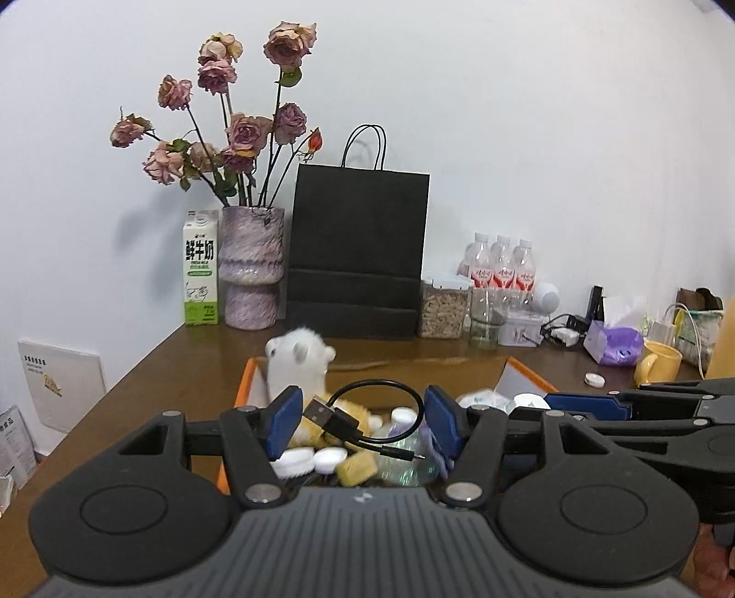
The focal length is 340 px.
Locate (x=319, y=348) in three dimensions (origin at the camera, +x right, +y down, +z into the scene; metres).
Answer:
(-0.042, 0.038, 0.319)

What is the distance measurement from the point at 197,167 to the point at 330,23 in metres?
0.463

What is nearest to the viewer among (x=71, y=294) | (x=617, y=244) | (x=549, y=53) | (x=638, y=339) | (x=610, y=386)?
(x=610, y=386)

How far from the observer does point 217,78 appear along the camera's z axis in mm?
401

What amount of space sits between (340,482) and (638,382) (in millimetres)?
566

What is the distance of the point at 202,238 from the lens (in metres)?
0.618

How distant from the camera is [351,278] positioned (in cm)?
65.0

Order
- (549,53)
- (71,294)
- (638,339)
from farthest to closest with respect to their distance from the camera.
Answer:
(71,294), (549,53), (638,339)

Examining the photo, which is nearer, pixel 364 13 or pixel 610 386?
pixel 610 386

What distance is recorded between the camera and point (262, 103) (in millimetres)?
642

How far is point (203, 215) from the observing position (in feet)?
2.053

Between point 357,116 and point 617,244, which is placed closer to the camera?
point 357,116

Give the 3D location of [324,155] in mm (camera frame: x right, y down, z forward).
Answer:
(-88, -327, 687)

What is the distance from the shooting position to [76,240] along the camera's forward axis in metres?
0.667

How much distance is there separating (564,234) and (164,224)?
0.996 metres

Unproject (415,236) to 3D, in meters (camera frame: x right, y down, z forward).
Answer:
(0.096, -0.135, 0.636)

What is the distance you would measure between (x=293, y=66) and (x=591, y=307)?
93.5cm

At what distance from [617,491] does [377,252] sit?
61.2 cm

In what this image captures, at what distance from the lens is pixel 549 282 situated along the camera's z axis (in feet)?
2.649

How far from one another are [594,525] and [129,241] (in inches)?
36.16

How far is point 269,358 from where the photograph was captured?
1.038 ft

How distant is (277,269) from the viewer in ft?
2.121
